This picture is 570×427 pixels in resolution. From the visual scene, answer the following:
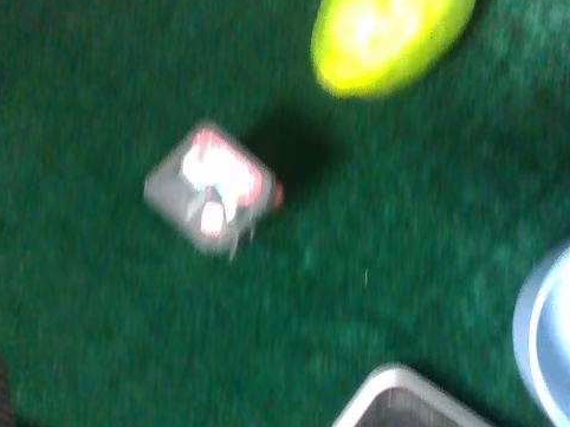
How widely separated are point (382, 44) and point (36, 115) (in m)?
0.19

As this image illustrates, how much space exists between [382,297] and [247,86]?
0.428 ft

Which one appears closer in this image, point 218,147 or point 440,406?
point 218,147

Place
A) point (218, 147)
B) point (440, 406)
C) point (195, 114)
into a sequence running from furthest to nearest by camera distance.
1. point (195, 114)
2. point (440, 406)
3. point (218, 147)

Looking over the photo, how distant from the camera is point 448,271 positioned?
37.1 cm

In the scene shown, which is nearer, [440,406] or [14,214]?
[440,406]

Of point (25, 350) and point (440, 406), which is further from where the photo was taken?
point (25, 350)

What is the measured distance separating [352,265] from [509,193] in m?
0.09

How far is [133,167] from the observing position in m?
0.38

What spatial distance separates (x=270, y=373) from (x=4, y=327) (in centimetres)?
14.4

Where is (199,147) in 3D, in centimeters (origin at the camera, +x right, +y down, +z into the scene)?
(-3.6, -2.8, 30.2)

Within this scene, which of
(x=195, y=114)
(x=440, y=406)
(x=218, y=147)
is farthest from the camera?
(x=195, y=114)

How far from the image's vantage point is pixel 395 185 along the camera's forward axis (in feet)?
1.23

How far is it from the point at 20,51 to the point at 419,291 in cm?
24.7

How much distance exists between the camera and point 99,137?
383 mm

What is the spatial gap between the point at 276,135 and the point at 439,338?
0.13 metres

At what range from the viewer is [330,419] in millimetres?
373

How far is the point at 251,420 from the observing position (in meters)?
0.38

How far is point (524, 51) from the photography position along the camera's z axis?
37.2 centimetres

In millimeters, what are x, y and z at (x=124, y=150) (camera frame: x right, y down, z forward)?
(-85, -33, 382)

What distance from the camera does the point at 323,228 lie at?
37.5 cm

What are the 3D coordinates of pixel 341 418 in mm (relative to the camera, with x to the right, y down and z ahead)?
(28, 101, 357)

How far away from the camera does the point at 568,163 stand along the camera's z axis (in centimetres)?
37.0
